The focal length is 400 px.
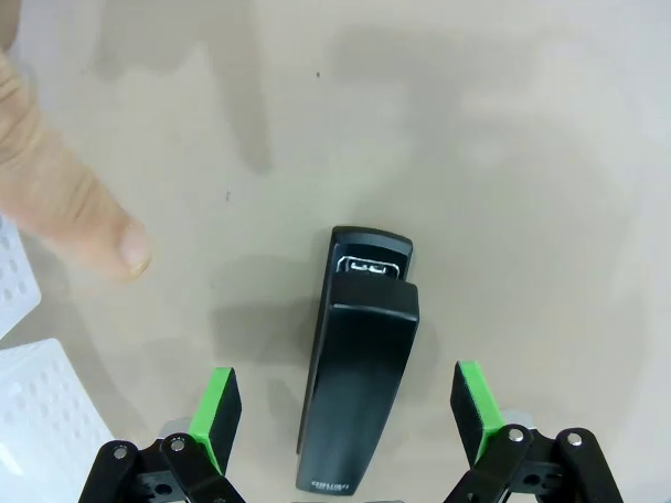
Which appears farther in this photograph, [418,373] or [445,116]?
[418,373]

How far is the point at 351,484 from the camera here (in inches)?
6.11

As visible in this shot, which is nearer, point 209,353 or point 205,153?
point 205,153

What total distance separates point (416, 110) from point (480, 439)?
11.7cm

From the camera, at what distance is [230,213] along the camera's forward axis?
0.525 feet

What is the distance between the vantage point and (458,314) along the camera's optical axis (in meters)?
0.170

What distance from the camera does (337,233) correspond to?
0.155 m

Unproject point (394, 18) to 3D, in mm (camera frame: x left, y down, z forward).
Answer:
(-22, -90, 136)

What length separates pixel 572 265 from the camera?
161mm

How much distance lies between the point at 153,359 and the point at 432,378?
5.38 inches

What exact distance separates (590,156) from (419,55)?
0.282ft

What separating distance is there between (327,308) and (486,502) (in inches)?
2.67

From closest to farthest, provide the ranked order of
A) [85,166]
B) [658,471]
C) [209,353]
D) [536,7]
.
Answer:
[536,7] → [85,166] → [209,353] → [658,471]

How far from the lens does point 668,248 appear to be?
157mm

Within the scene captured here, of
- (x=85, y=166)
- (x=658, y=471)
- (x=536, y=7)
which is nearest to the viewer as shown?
(x=536, y=7)

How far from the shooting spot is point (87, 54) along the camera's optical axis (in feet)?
0.460

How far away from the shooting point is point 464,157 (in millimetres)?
150

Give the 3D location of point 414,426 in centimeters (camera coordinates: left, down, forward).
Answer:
(-4.0, 8.9, 18.8)

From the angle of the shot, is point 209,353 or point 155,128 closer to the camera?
point 155,128

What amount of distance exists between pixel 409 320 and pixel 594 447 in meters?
0.064

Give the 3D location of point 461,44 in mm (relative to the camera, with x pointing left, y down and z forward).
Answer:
(-49, -81, 138)

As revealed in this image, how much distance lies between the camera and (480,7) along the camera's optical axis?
0.133m

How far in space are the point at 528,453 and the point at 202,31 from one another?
182 mm
